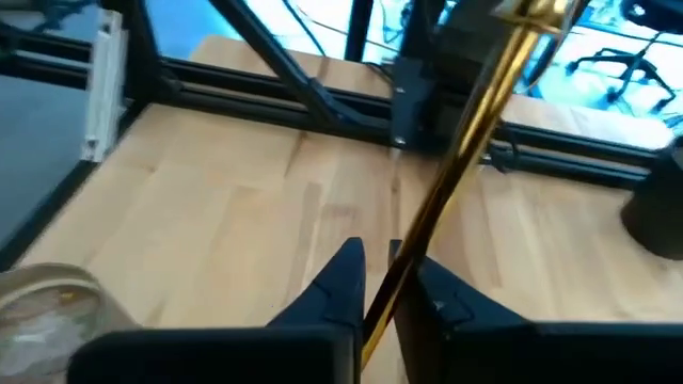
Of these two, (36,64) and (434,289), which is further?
(36,64)

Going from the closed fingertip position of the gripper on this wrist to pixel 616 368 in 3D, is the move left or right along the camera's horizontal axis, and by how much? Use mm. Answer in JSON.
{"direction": "right", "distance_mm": 18}

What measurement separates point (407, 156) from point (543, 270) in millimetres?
194

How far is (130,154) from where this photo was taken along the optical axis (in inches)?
14.08

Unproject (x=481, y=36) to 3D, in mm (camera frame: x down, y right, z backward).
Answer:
(-146, 124, -321)

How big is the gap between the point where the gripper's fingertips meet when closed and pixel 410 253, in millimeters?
26

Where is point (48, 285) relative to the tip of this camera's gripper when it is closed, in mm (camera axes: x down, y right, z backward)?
(34, -182, -86)

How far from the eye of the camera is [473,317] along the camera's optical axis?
0.197ft

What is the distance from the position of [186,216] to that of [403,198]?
0.726ft

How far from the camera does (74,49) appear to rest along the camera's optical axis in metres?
0.41

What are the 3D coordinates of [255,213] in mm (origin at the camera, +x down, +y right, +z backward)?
(21, -91, -337)

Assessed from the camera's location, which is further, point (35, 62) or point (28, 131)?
point (35, 62)

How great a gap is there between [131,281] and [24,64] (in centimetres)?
33.4

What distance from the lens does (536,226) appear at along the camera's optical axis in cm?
38.8

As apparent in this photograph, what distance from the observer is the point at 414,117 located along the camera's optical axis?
440mm

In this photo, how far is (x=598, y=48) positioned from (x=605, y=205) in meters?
3.27

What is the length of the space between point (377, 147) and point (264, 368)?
1.321 ft

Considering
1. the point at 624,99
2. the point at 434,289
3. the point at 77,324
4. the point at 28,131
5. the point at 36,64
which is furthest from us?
the point at 624,99

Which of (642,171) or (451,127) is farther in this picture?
(642,171)

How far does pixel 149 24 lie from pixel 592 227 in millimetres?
549

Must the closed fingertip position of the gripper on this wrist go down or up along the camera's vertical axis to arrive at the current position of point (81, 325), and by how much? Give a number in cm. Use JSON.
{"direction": "down", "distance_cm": 5.4}

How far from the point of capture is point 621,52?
284.0cm

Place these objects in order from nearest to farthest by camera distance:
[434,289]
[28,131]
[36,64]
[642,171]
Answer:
1. [434,289]
2. [28,131]
3. [36,64]
4. [642,171]

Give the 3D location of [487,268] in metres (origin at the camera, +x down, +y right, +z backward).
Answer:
(0.075, 0.137, -0.341)

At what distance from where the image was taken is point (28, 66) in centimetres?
40.6

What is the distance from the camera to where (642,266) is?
376 mm

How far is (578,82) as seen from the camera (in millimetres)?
2526
